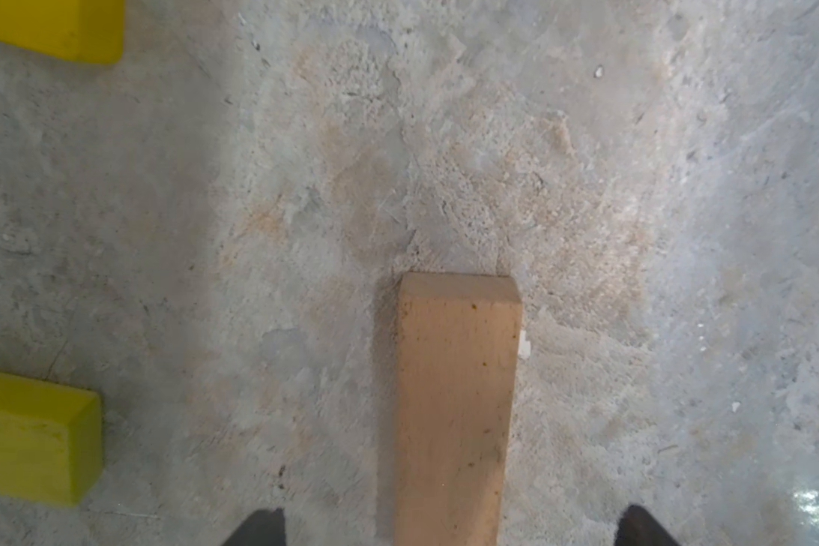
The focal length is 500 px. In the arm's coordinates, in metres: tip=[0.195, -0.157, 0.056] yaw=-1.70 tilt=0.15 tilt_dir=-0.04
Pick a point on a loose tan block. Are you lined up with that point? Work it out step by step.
Loose tan block: at (455, 428)
Spot straight below the gripper: (454, 410)
Offset right in the picture ≈ 0.000 m
Offset up in the picture ≈ -0.005 m
Picture right, in the arm's axes = (cos(yaw), sin(yaw)) = (cos(-1.70), sin(-1.70)) = (-0.129, -0.992)
Picture up, in the arm's axes = (-sin(yaw), cos(yaw)) = (0.992, -0.129)
Move = offset right × picture right + offset up × picture up = 0.000 × (-0.129, -0.992) + (-0.005) × (0.992, -0.129) = (-0.005, 0.001) m
Goal = tip + move = (0.195, -0.157) + (-0.005, 0.001) = (0.190, -0.156) m
Length of the move = √((-0.005)² + 0.001²) = 0.005 m
Lined up (within 0.02 m)? 0.005 < 0.02, so yes
